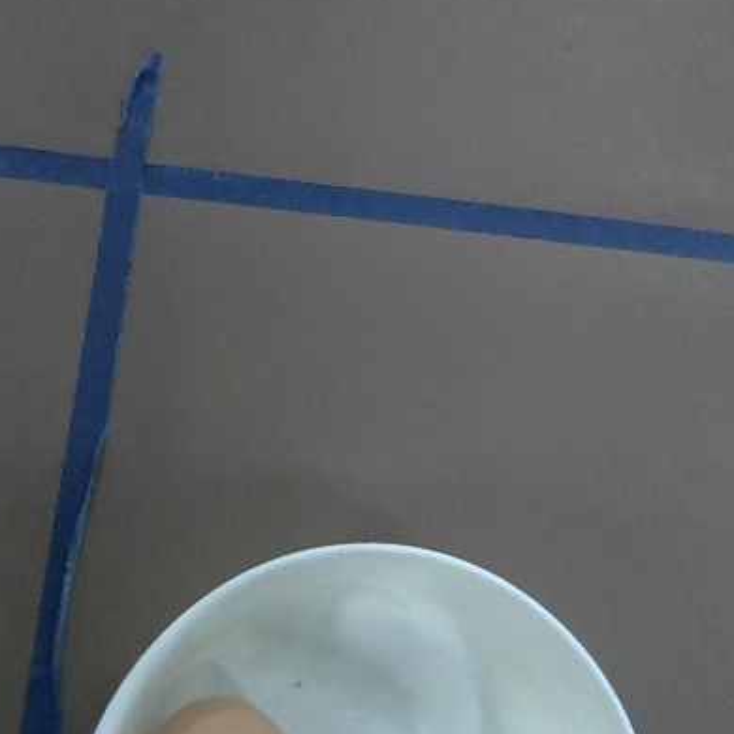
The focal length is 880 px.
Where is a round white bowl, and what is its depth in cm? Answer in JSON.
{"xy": [379, 633], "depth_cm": 21.6}
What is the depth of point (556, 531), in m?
0.245
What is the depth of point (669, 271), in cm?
27.1
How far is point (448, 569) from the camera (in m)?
0.197
